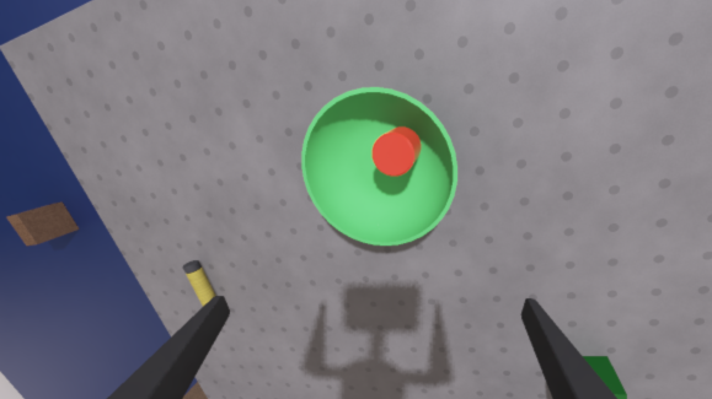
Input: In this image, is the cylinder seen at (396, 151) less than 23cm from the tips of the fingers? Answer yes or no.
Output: yes
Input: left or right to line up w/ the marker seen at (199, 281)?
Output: left
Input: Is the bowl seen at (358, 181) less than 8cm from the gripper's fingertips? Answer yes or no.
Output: no
